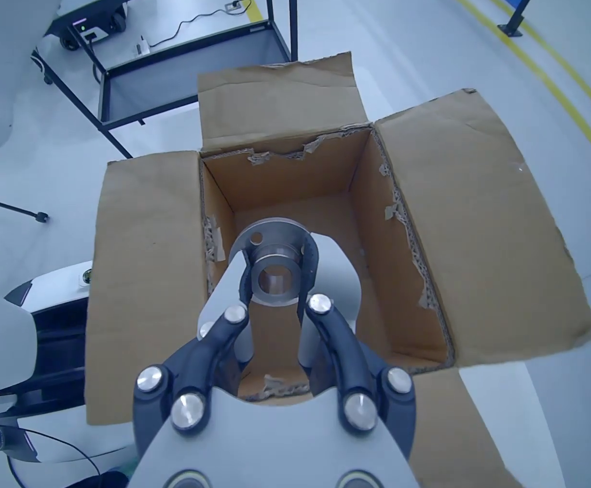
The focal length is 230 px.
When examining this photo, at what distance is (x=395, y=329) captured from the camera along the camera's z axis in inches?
13.01

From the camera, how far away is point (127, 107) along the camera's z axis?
0.87 metres

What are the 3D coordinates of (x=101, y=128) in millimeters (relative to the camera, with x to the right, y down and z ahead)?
(-730, -432, 790)

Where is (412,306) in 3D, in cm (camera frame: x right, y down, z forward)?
(13.3, 7.4, 27.0)

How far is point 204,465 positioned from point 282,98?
1.211 ft

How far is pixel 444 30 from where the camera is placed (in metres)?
1.45

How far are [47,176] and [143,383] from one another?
1831 millimetres

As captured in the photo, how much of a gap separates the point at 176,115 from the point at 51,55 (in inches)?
57.07

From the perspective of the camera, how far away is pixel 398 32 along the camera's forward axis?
1.46 metres

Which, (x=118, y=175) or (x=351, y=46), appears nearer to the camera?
(x=118, y=175)

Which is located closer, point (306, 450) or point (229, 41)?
point (306, 450)

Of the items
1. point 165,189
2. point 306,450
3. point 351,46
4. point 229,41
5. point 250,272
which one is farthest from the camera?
point 351,46

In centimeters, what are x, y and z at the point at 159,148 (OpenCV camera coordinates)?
(-74.3, -50.8, 118.8)

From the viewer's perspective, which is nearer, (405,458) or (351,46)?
(405,458)

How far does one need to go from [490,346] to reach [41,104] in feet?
8.14

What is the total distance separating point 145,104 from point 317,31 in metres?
1.33

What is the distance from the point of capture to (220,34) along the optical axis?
3.313 ft

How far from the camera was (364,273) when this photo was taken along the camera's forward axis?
0.40 m

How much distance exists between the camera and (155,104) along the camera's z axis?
34.48 inches

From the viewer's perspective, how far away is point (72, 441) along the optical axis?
0.55 metres

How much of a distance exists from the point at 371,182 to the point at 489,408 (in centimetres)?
37.0

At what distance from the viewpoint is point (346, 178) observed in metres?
0.41

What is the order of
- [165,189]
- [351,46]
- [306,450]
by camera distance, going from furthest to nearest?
[351,46] > [165,189] > [306,450]
